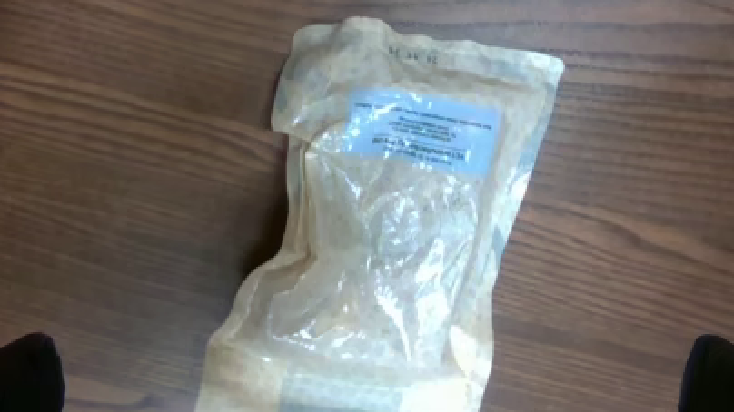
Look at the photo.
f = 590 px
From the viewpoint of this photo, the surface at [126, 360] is 33.9 centimeters away.
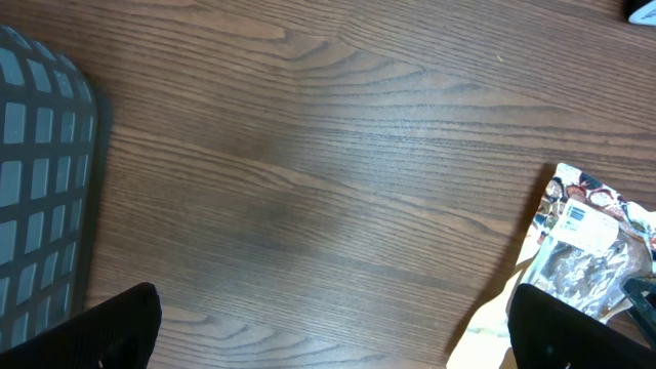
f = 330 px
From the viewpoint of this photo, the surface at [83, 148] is 25.9 centimeters away.
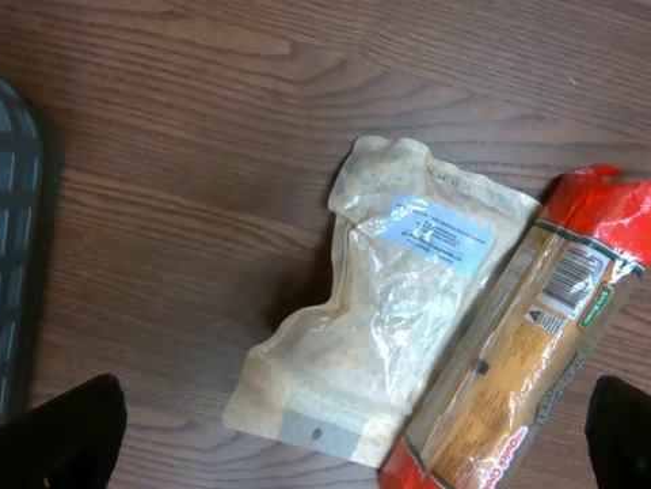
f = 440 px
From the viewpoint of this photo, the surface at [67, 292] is 33.3 centimeters away.
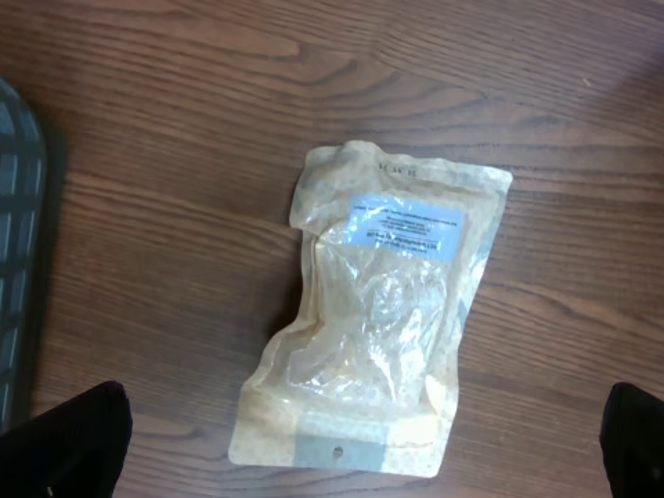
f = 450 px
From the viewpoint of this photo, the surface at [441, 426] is 32.3 centimeters away.
